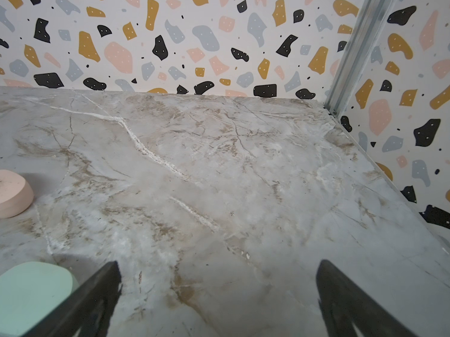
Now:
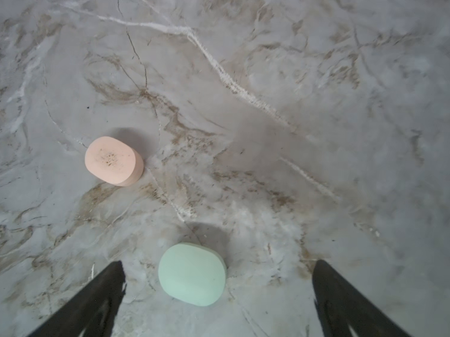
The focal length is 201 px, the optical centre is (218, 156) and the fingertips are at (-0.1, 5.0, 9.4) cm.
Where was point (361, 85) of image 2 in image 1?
[238, 155]
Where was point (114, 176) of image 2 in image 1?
out of view
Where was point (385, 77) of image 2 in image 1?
[254, 151]
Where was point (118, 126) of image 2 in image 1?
[23, 172]
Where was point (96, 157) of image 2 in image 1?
out of view
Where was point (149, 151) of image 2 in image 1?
[45, 191]
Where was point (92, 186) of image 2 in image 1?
out of view
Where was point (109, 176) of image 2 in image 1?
out of view
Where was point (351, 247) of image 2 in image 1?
[223, 270]
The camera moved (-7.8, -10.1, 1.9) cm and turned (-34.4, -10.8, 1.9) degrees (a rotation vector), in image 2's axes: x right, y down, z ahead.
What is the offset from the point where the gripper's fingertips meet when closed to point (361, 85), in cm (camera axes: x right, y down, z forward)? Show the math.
In image 1: (238, 155)
Lens distortion: small
With the camera's turn undone = (238, 155) rotated by (34.4, 10.8, -1.9) degrees = (285, 11)
Disparity in x = 285 - 361 = -76 px
Pixels from centre = 285 - 218 = 67 px
Depth = (focal length * move right - pixels from centre * move ahead) / disparity = (201 * (-7.8) - 67 * 1.9) / (-76) = (-1567.8 - 127.3) / (-76) = -1695.1 / (-76) = 22.3 cm
Right of the camera ~ 15.9 cm
Down from the camera ~ -7.4 cm
From the fingertips = (right, down, depth) - fingertips = (15.9, -7.4, 22.3) - (-0.1, 5.0, 9.4) = (16.0, -12.4, 12.9) cm
Is that point where the fingertips would close? no
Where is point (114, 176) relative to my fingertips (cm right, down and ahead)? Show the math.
In image 1: out of view, so can't triangulate
Depth by eye ~ 20.0 cm
Right of the camera = (x - centre x) * depth / focal length = (114 - 218) * 20.0 / 201 = -10.3 cm
Down from the camera = (y - centre y) * depth / focal length = (176 - 156) * 20.0 / 201 = 2.0 cm
From the fingertips = (right, down, depth) - fingertips = (-10.3, 2.0, 20.0) - (-0.1, 5.0, 9.4) = (-10.2, -3.0, 10.6) cm
Is that point where the fingertips would close? no
